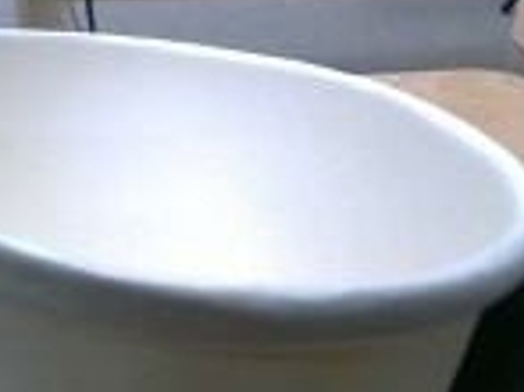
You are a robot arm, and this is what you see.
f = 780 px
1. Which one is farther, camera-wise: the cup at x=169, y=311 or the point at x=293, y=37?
The point at x=293, y=37 is the farther one.
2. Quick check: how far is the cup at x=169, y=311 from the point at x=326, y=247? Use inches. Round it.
Approximately 2 in.
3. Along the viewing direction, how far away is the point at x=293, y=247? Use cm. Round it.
11 cm or so.
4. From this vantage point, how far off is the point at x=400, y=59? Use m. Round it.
The depth is 2.01 m.
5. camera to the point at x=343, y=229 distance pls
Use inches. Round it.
The camera is 4 in from the point at x=343, y=229.
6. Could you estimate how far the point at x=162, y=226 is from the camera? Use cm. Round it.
It's 11 cm away.
